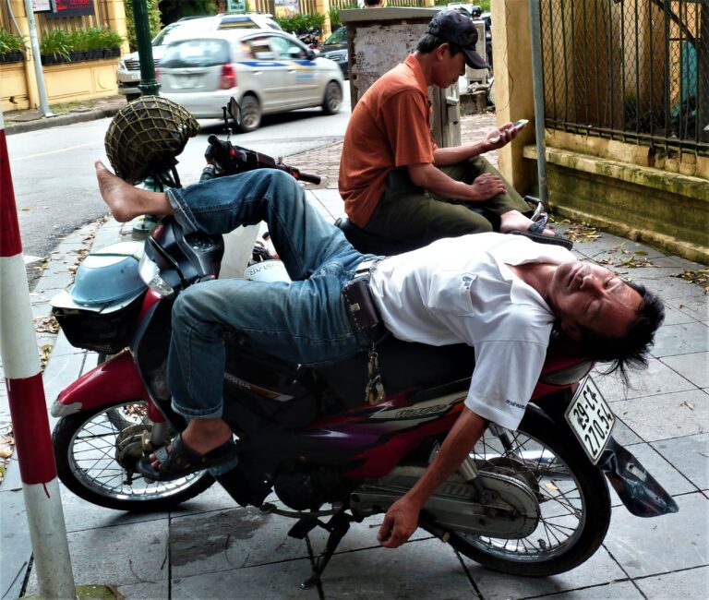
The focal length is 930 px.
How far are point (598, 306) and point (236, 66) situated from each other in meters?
13.3

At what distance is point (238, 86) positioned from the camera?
15.1 metres

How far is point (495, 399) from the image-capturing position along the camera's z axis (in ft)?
8.37

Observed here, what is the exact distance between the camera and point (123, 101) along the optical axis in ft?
74.0

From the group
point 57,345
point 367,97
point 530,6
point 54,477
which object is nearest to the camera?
point 54,477

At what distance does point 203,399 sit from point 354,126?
6.28 feet

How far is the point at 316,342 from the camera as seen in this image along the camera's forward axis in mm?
2865

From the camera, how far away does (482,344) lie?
258cm

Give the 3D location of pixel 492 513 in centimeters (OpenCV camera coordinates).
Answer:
(44, 68, 295)

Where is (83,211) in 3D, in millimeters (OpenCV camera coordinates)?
(-2881, -937, 9875)

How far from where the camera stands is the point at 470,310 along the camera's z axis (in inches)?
103

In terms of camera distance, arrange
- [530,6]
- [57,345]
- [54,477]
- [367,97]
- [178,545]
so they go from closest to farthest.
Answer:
[54,477]
[178,545]
[367,97]
[57,345]
[530,6]

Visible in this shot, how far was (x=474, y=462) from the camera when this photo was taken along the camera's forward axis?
3018mm

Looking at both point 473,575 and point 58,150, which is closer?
point 473,575

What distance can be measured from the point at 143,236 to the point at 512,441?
5.20 ft

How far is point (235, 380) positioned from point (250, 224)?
0.55 meters

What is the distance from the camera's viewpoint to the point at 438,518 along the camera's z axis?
9.80ft

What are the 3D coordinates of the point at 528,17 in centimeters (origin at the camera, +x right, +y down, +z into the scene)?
(151, -245, 805)

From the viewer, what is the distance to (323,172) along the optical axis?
35.3 feet

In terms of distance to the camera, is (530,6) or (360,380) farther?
(530,6)

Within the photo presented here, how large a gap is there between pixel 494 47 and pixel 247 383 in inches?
240

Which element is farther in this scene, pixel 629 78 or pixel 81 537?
pixel 629 78

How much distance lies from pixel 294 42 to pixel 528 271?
1477 cm
